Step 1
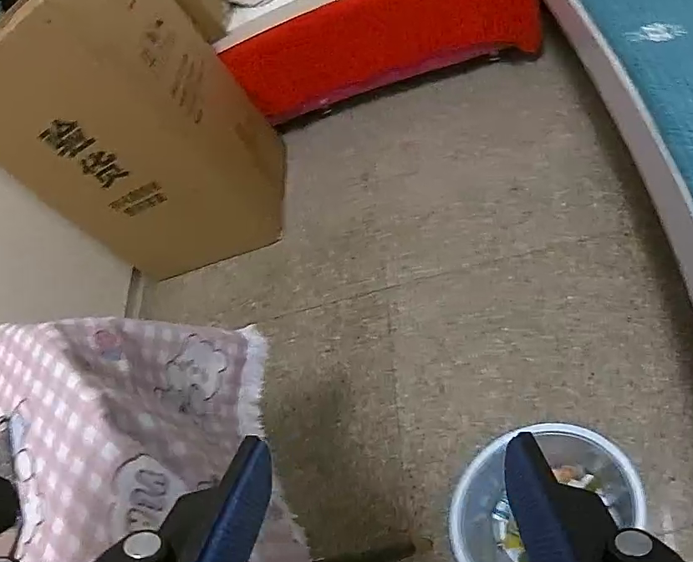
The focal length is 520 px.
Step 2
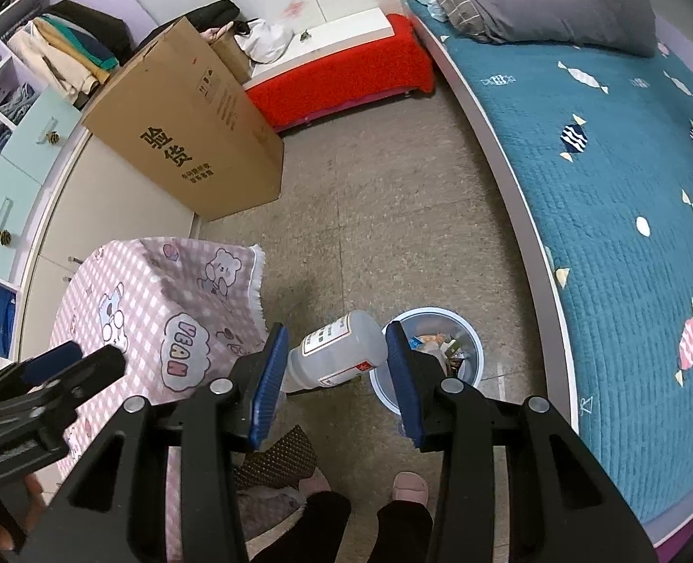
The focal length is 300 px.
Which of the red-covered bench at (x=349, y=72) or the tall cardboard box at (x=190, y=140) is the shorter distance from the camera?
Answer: the tall cardboard box
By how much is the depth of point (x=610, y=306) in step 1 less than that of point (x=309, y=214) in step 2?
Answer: 0.273 m
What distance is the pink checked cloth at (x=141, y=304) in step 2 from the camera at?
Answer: approximately 0.305 m
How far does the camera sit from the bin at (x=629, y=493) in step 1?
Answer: approximately 0.531 m
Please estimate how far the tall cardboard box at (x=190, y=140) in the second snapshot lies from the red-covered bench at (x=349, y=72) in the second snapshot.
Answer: approximately 0.690 m
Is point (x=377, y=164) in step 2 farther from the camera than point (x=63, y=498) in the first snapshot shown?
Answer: yep
